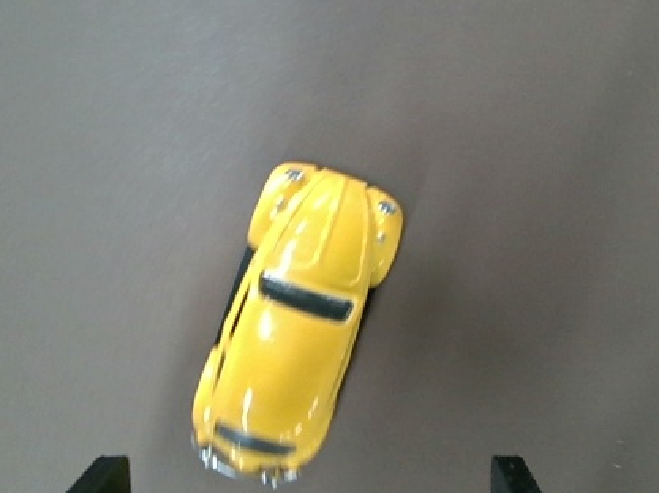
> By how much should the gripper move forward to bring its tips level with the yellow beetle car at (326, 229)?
1.3 inches.
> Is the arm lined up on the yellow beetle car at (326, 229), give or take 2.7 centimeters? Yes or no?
No.
